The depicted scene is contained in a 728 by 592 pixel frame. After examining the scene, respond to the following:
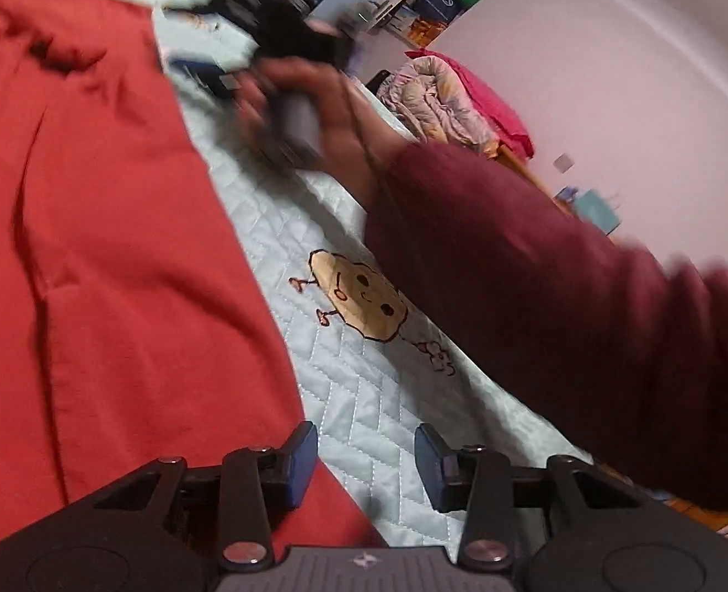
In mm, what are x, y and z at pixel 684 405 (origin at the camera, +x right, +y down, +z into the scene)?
(174, 55, 166)

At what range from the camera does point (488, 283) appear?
228 mm

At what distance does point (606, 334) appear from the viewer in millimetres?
194

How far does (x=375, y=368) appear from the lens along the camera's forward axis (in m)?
0.231

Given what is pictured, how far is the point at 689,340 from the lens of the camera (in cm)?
16.8

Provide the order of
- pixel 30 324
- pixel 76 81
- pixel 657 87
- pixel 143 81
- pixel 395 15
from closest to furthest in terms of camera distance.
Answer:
pixel 30 324 < pixel 76 81 < pixel 143 81 < pixel 657 87 < pixel 395 15

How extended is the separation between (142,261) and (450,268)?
16.9 cm

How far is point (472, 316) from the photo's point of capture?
24.0 centimetres

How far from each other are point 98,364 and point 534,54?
262.0 cm

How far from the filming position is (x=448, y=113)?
1630 mm

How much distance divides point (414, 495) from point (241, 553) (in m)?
0.143

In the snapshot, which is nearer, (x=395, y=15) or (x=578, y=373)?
(x=578, y=373)

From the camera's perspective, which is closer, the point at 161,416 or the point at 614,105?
the point at 161,416

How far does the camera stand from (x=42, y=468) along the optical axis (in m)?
0.075

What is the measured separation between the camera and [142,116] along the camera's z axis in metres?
0.198

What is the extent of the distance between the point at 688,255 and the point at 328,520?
7.144 feet

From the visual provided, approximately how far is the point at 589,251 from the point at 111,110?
285mm

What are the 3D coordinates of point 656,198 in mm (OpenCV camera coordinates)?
(1468, -531, 1654)

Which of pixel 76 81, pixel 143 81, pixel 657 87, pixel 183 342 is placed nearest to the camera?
pixel 183 342

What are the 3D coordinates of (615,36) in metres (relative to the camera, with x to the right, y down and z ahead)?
(1.444, -1.557, 1.702)

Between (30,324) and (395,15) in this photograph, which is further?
(395,15)

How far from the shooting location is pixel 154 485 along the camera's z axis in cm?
7.9

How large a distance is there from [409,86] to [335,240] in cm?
168.5
